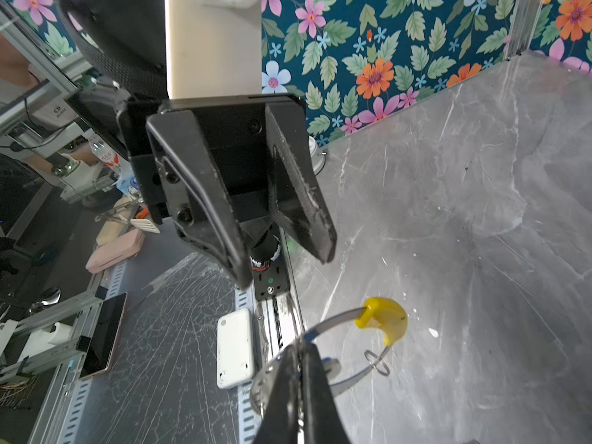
How much depth separates the surface at (176, 138) from the surface at (533, 373), in m? No need to be exact. Tell me briefly. -> The extra depth of the surface at (533, 373) over the surface at (176, 138) is 0.19 meters.
What's the depth to the surface at (326, 81), in m? No need to be exact. Tell me briefly. -> The range from the camera to the surface at (326, 81) is 0.64 meters.
If I'm looking through this camera, how far away is the surface at (201, 30), in m? No need to be exact. Tell me briefly. -> The surface at (201, 30) sits 0.11 meters from the camera.
What depth does the camera see the surface at (513, 54) at, in m? No need to be exact. Tell me briefly. -> The distance from the camera to the surface at (513, 54) is 0.65 meters.
